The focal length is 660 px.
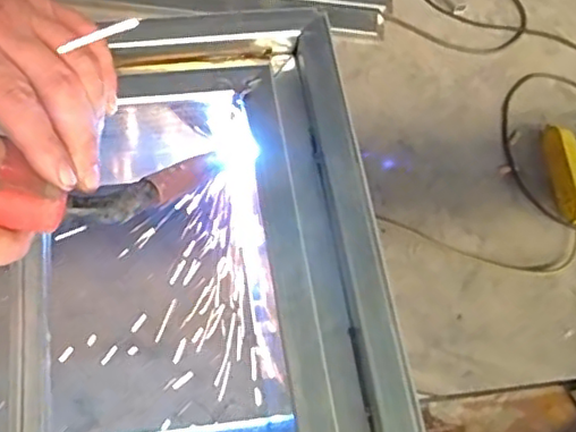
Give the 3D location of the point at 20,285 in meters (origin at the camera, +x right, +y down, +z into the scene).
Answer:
(-0.143, 0.037, 0.343)

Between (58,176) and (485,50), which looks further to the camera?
(485,50)

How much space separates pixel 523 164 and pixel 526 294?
25.8 cm

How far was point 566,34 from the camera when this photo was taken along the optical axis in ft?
4.669

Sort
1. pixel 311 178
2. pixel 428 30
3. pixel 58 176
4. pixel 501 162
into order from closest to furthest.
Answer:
pixel 58 176 → pixel 311 178 → pixel 501 162 → pixel 428 30

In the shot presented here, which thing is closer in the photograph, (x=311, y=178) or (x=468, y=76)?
(x=311, y=178)

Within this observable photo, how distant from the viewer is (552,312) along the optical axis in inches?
45.85

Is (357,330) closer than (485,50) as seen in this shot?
Yes

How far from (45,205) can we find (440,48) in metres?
1.209

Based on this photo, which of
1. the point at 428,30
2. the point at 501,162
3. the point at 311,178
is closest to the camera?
the point at 311,178

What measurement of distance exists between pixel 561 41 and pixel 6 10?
4.371 ft

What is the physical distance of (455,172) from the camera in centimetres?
126.9

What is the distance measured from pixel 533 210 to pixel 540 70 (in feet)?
1.100

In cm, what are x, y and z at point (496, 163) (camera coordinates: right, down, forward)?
(38.7, -9.8, 127.9)

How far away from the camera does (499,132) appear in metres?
1.291

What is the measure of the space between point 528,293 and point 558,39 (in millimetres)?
569

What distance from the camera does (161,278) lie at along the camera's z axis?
3.593 feet

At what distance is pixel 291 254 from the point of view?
0.328 m

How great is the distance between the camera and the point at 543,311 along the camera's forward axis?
1164 mm

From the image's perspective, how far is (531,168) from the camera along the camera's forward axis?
1.282m

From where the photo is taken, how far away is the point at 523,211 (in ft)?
4.064

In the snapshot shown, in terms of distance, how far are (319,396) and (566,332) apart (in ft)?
3.100

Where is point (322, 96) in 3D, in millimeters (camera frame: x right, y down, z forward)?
(19, -66, 369)
